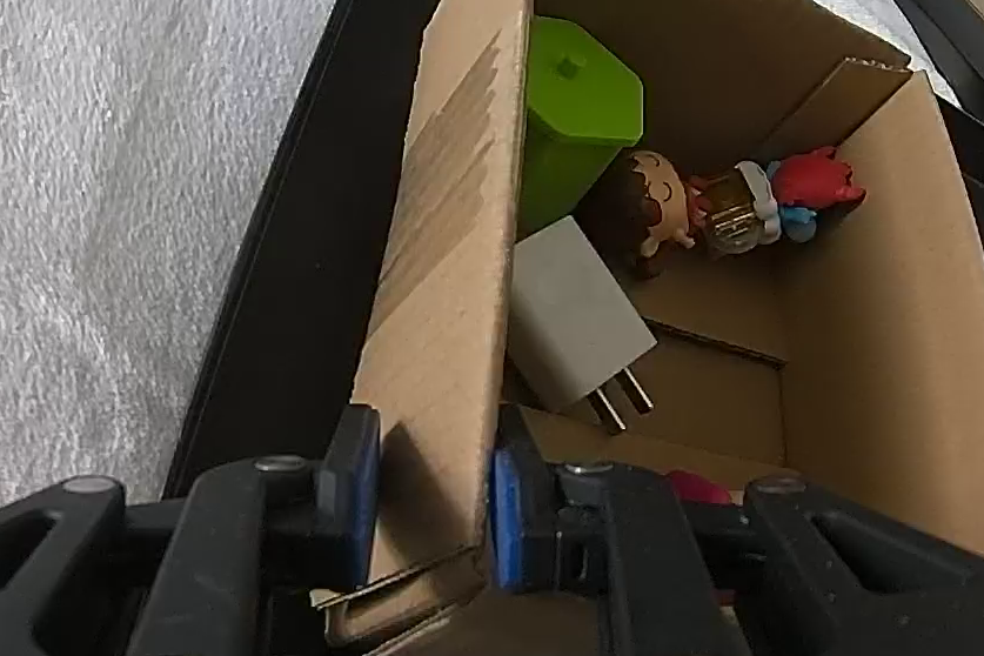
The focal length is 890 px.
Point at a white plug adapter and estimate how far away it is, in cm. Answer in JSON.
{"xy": [576, 330], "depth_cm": 22.7}
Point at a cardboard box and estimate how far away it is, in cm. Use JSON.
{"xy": [870, 323], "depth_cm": 24.4}
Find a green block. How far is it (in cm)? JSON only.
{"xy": [570, 126], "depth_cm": 23.0}
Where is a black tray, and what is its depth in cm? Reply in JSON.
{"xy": [281, 232], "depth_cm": 23.3}
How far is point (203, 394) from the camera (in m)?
0.20
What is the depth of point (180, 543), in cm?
8.0
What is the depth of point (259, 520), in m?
0.09
